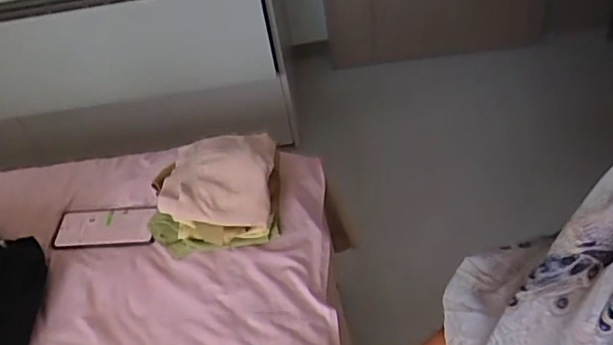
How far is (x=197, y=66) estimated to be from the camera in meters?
1.460

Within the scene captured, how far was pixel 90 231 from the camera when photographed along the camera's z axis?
0.850m

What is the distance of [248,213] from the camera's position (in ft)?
2.492

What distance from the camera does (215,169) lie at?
30.53 inches

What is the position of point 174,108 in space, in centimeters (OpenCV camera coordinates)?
(-38.6, -18.9, 155.4)

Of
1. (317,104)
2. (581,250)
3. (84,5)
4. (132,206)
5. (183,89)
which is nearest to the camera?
(581,250)

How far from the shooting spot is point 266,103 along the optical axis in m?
1.605

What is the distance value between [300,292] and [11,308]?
38.8cm

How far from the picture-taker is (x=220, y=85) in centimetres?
146.2

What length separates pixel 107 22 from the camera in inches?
52.86

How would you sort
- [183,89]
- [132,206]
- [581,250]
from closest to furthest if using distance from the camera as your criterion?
1. [581,250]
2. [132,206]
3. [183,89]

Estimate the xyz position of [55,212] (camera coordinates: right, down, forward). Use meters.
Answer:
(-0.409, 0.065, 0.863)

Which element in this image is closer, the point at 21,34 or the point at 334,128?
the point at 21,34

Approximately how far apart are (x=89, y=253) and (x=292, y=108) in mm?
978

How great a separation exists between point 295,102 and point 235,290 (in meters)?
1.042

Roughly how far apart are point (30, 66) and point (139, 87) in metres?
0.289

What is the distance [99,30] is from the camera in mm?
1364

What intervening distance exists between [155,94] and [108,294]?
0.829m

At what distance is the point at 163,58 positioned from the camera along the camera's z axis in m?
1.424

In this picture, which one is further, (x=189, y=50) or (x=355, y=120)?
(x=355, y=120)

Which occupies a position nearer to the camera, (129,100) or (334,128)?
(129,100)

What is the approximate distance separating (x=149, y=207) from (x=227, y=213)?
0.193m

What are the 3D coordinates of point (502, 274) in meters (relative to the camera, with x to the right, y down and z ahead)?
(0.182, 0.095, 0.491)
